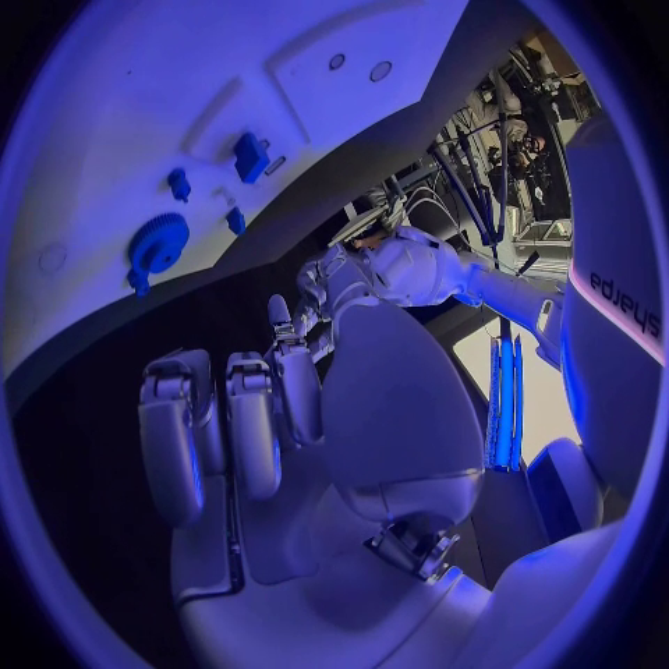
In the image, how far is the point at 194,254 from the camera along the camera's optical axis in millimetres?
209

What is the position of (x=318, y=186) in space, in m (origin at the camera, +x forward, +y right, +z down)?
(0.299, -0.019, -0.213)

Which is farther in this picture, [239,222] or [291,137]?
[239,222]

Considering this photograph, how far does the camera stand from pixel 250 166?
0.10 meters

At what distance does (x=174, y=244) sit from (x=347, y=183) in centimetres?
37.2

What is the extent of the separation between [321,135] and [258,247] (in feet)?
0.98

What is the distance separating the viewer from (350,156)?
0.26m

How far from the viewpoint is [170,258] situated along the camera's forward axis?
136 mm

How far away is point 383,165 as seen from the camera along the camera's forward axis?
37.7cm

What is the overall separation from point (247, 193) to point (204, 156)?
9.5 centimetres

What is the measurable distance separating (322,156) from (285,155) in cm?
8.0

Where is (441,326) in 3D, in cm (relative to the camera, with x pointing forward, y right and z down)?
(262.6, 174.2, -8.7)

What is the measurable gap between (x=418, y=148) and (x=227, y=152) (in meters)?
0.48

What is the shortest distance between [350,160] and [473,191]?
2.034 feet

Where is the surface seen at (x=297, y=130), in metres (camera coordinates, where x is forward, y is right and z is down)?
(0.129, -0.028, -0.145)

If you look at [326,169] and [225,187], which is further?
[326,169]

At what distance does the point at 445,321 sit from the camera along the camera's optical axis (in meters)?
2.64

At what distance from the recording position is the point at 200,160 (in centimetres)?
9.6

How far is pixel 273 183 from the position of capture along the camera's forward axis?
193 mm

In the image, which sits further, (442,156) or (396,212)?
(396,212)

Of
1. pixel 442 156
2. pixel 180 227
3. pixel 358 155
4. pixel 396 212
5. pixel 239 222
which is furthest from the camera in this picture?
pixel 396 212

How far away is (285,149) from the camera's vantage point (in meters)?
0.14

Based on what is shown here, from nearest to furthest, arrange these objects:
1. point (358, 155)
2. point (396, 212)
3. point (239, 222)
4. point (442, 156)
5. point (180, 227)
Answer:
point (180, 227)
point (239, 222)
point (358, 155)
point (442, 156)
point (396, 212)
